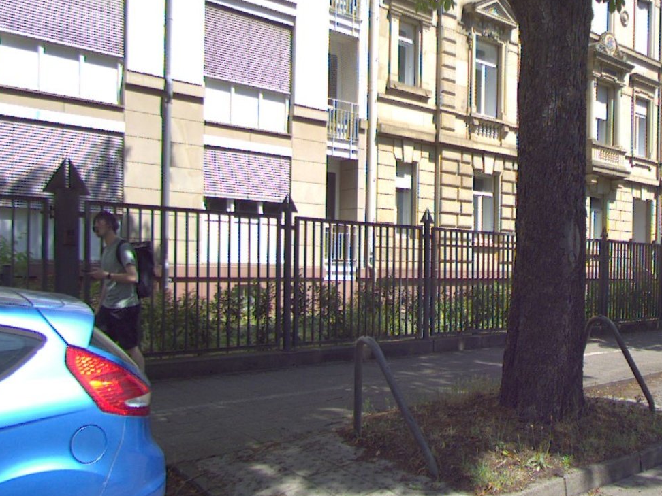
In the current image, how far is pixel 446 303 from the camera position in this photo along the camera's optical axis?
433 inches

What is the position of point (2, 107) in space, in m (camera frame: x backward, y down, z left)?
(-12.82, -2.34, 5.62)

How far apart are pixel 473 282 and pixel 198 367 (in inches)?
199

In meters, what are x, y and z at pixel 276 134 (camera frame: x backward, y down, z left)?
(-15.91, -2.49, 1.18)

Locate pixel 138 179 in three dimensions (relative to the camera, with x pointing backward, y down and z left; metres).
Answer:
(-14.11, -1.29, 3.73)

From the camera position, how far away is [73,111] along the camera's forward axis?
44.2 feet

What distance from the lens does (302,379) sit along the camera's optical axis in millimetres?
8076

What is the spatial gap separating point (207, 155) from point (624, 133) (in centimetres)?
1669

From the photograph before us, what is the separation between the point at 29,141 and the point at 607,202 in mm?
18810

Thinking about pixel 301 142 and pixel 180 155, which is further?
pixel 301 142

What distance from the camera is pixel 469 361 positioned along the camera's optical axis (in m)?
9.42

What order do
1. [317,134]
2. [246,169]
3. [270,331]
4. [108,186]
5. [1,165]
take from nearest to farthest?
[270,331] → [1,165] → [108,186] → [246,169] → [317,134]

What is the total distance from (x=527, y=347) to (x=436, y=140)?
44.7 feet

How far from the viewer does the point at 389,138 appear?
58.4 ft

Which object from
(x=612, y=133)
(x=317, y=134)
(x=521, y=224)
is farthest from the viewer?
(x=612, y=133)

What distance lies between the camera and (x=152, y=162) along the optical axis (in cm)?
1428

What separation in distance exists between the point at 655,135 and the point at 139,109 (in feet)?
66.3

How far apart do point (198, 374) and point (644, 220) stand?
2296 cm

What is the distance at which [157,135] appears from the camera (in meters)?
14.4

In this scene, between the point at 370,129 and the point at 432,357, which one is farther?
the point at 370,129

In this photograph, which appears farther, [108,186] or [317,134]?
[317,134]

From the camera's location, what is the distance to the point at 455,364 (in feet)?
30.1

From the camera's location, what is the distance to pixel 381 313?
34.4 feet
